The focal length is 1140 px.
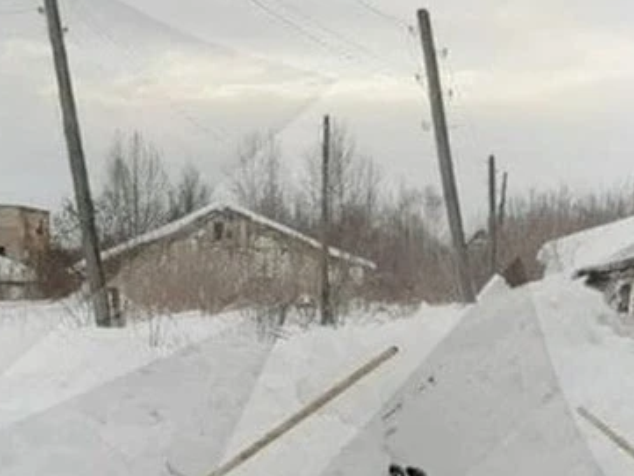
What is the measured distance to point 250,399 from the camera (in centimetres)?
813

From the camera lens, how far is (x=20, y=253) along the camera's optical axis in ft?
112

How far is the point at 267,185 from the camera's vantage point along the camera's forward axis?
35.7m

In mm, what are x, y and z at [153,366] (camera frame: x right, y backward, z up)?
(-1196, -8354, -943)

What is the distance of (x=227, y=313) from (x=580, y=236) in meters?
7.63

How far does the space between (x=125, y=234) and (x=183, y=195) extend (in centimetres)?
799

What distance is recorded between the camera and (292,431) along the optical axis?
25.1 feet

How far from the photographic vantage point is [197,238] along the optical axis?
1123 inches

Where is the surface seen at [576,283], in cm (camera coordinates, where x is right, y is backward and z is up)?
(361, -1584, -64)

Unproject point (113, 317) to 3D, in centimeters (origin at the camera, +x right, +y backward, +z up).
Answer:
(-252, -1422, -99)

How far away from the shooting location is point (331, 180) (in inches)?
885

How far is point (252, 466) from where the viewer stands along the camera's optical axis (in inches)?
268

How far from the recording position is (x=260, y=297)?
18.0m

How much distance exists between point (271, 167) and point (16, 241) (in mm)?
8861

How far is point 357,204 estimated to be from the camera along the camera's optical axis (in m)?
30.4
